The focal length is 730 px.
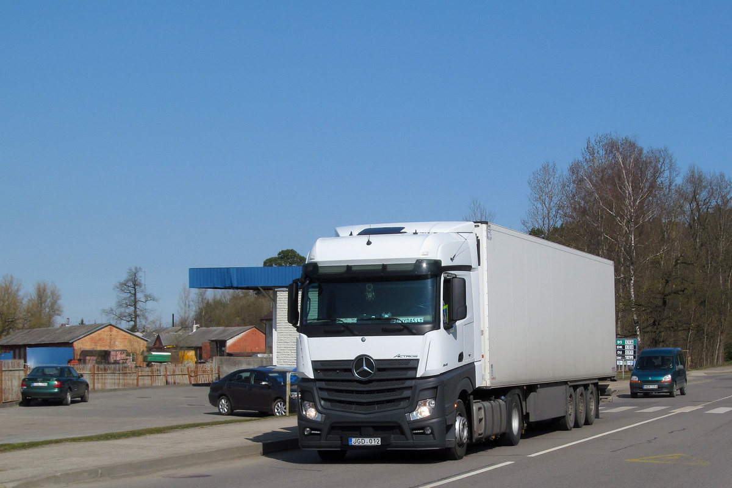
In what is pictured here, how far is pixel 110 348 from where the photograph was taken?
77.3 metres

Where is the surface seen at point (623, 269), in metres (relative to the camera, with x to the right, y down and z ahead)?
(16.64, 1.67, 46.94)

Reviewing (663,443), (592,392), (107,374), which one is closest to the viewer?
(663,443)

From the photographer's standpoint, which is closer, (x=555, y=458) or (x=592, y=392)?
(x=555, y=458)

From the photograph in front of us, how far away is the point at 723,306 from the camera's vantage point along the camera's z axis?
2453 inches

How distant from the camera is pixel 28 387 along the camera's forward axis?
29.9 metres

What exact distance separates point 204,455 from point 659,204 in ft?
139

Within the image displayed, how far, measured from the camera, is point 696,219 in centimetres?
6719

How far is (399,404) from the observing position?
1038cm

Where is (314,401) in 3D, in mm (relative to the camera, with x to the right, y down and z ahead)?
(-765, 2341, 10797)

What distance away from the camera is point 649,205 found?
46.0m

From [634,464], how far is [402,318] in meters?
4.13

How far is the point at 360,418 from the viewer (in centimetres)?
1040

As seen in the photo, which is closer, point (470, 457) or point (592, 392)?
point (470, 457)

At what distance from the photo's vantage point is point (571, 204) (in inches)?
1965

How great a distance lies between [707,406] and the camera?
23438mm

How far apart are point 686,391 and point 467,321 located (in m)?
24.8

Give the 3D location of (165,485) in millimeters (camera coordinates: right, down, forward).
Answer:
(-2652, 3191, 9594)

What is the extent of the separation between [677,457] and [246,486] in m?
6.94

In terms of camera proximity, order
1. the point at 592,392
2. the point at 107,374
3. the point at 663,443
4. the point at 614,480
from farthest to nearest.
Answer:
the point at 107,374 > the point at 592,392 > the point at 663,443 > the point at 614,480

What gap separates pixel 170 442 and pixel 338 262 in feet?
17.4

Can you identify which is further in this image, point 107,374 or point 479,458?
point 107,374

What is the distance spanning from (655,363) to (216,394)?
17.8m
